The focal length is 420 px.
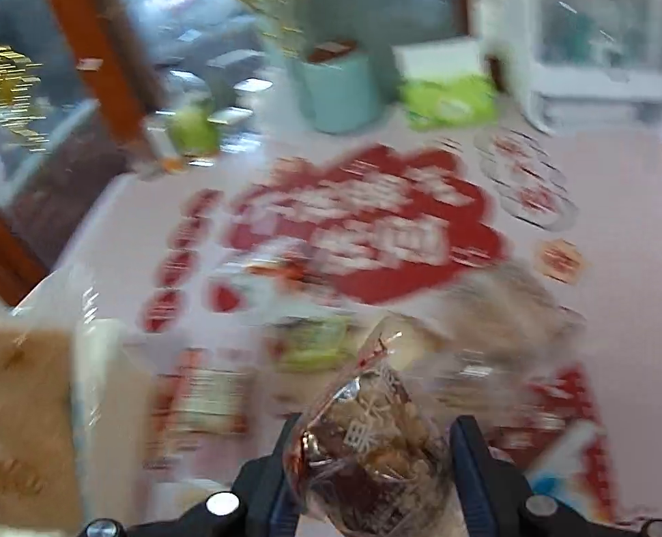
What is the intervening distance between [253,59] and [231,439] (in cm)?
60.9

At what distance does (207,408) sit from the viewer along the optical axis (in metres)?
0.329

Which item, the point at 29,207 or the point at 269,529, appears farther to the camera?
the point at 29,207

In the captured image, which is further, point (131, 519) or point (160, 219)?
point (160, 219)

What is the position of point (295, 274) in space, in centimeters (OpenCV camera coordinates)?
(-3.1, 0.6, 37.2)

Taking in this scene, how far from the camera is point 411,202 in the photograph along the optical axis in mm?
472

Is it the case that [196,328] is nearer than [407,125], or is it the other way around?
[196,328]

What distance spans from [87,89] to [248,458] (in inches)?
28.83

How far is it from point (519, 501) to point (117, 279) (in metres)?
0.569

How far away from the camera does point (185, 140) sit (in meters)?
0.658

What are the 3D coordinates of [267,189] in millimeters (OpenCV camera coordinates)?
(-88, -110, 570)

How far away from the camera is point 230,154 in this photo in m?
0.687

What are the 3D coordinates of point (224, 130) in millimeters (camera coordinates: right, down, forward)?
(-184, -236, 670)

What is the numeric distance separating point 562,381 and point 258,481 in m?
0.277

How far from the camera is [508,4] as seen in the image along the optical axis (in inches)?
17.88

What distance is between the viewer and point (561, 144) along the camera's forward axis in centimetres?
49.2

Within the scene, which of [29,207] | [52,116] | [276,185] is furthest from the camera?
[52,116]

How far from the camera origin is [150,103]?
2.344 feet

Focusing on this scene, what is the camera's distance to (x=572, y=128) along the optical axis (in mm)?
499

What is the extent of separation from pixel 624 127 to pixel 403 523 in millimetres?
628

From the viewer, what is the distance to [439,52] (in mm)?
553

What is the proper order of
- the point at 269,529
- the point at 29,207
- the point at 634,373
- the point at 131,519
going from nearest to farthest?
the point at 269,529 → the point at 634,373 → the point at 131,519 → the point at 29,207
